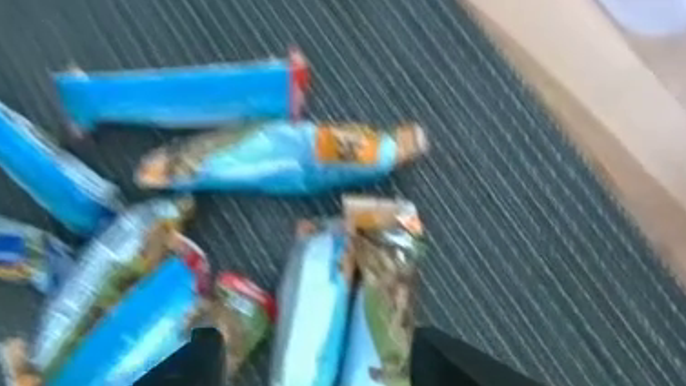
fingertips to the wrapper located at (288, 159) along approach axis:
0.184 m
